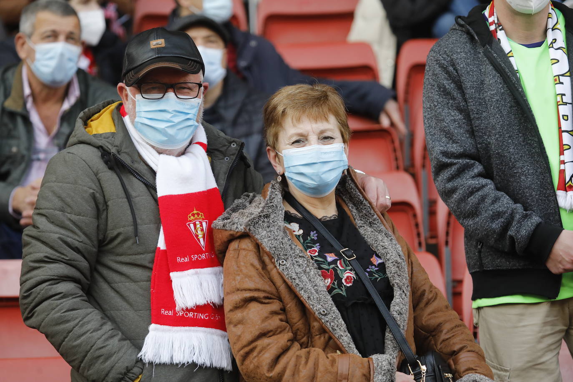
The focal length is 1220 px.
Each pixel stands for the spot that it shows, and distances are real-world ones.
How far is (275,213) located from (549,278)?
0.94 meters

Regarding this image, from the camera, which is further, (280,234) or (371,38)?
(371,38)

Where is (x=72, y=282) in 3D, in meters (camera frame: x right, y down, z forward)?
(-0.61, 0.26, 3.47)

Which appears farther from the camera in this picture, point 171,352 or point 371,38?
point 371,38

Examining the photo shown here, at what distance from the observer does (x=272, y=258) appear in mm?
3449

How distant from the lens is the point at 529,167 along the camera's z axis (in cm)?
399

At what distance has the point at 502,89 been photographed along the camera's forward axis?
4070mm

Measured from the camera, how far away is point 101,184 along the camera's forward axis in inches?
144

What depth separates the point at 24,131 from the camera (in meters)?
6.87

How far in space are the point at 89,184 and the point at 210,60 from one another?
12.4ft

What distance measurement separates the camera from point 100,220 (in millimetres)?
3619

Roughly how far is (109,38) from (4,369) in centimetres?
443

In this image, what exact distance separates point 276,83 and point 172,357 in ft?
15.3

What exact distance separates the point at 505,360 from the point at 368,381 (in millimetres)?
980

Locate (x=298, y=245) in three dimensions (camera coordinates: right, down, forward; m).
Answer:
(0.03, 0.16, 3.58)

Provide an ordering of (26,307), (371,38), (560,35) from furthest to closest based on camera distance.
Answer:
(371,38) > (560,35) > (26,307)

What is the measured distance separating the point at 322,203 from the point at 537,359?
2.85 ft

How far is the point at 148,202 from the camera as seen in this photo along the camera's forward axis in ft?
12.3

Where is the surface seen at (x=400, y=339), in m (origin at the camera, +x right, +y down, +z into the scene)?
(0.32, 0.42, 3.45)

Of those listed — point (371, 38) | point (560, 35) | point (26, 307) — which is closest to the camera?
point (26, 307)

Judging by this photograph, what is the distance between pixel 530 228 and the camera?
3783 millimetres

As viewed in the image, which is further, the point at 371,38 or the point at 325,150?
the point at 371,38

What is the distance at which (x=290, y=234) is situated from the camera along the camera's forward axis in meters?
3.62
